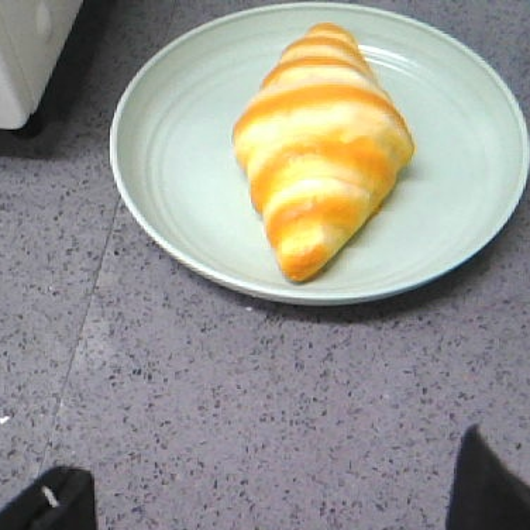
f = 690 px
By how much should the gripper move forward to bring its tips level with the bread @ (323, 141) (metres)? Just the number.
0.212

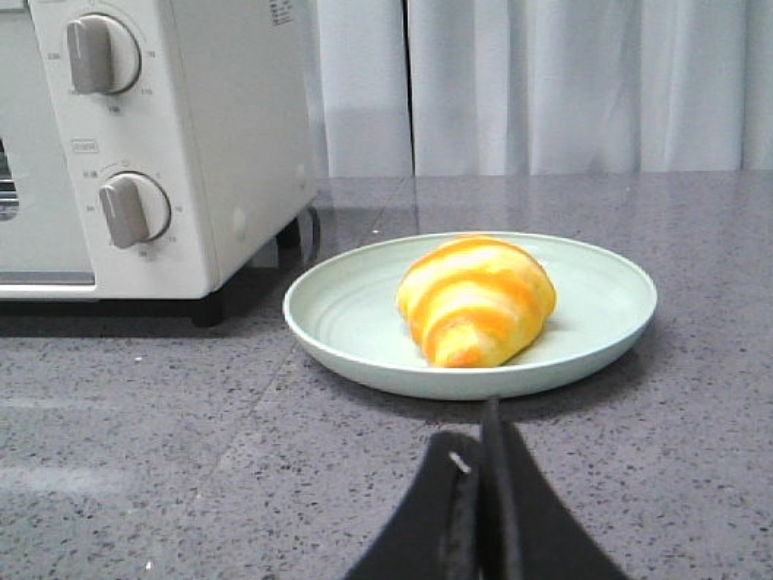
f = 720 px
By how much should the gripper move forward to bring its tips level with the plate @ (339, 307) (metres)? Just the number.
0.289

